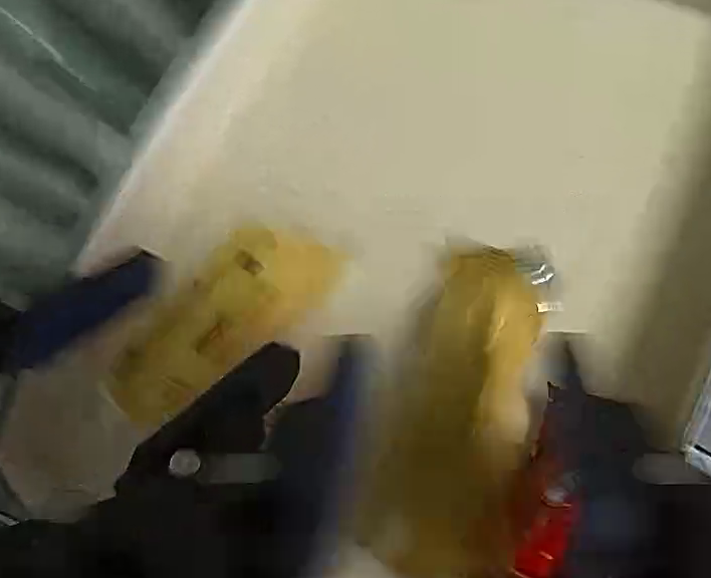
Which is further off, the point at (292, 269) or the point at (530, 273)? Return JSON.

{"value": "point at (292, 269)"}

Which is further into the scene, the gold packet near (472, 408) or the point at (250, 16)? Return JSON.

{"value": "point at (250, 16)"}

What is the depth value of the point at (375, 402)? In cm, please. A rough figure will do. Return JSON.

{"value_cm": 19}

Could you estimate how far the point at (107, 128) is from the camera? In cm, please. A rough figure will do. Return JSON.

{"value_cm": 57}

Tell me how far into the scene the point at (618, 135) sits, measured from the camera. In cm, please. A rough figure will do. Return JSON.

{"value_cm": 18}

